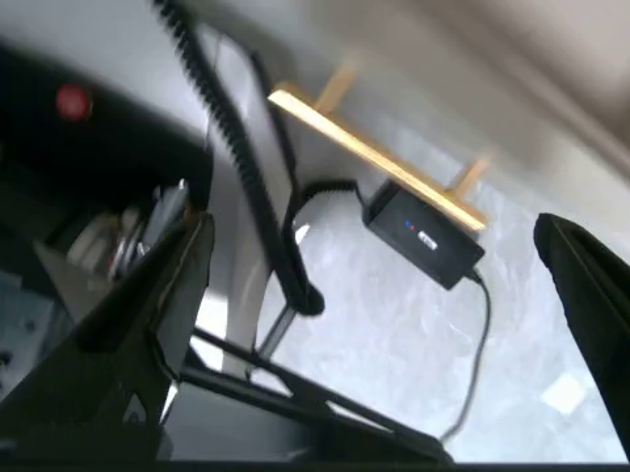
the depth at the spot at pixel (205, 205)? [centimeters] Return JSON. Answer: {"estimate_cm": 46.3}
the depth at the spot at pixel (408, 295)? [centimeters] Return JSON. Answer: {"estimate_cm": 75.6}
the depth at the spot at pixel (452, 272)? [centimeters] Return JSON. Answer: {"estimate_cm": 72.2}
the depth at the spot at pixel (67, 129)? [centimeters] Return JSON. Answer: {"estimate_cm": 44.2}
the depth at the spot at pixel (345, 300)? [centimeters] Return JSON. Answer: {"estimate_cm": 75.9}
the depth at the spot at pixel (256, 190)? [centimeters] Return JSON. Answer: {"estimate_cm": 44.9}
